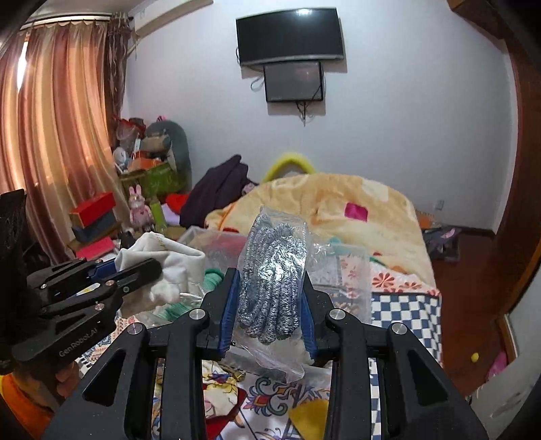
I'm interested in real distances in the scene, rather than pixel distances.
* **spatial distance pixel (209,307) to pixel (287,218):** 8.1 cm
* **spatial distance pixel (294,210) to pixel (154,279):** 64.2 cm
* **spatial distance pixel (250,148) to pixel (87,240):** 131.0 cm
